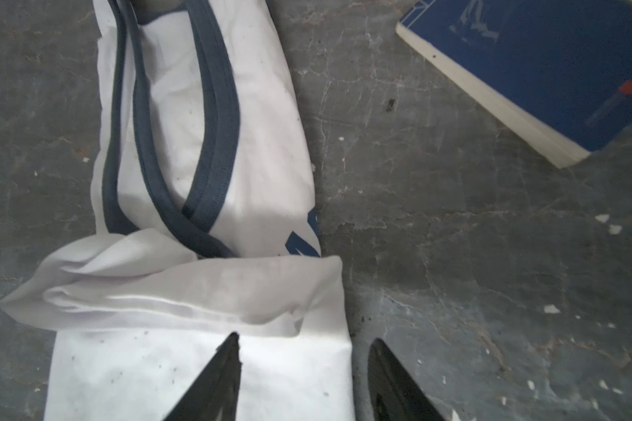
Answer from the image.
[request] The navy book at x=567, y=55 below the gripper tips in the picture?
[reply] No.
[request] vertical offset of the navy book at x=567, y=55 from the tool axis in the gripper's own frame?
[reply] Up 92 mm.
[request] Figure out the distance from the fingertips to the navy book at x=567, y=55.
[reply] Roughly 194 mm.
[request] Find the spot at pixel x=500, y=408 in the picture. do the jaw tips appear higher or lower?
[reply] Higher.
